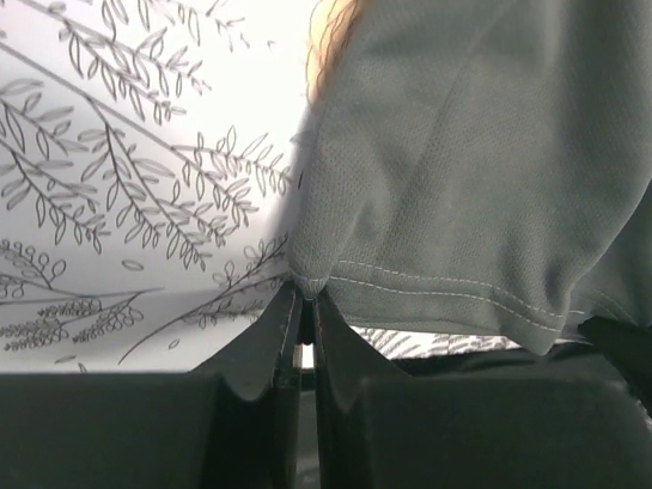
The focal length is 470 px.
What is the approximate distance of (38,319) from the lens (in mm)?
119

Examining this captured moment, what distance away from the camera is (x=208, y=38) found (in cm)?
9.8

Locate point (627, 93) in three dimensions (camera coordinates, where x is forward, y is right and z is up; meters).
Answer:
(0.147, 0.093, 0.047)

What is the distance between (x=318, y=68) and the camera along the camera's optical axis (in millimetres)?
112

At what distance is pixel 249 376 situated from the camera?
76mm

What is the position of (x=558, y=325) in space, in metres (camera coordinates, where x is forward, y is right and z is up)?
(0.205, 0.100, -0.035)

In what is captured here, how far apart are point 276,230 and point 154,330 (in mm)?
47

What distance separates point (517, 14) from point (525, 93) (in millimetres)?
25

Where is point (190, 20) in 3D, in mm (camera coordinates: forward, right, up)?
(94, -28, 46)

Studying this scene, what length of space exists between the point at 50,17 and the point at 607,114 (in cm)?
15.6

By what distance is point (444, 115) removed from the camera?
13.4 cm

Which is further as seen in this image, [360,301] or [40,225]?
[360,301]

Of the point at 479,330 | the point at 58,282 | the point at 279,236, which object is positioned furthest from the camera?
the point at 479,330

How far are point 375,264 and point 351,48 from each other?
7.0 cm

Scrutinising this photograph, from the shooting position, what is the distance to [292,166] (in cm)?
12.4

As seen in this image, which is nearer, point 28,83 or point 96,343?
point 28,83

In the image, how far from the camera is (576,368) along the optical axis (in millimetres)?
285

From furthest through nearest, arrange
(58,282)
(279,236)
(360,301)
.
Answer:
(360,301)
(279,236)
(58,282)

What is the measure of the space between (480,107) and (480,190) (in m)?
0.03

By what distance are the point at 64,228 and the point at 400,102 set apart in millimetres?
91

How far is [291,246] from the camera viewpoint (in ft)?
0.45

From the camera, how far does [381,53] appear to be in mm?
115

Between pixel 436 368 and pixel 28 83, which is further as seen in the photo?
pixel 436 368
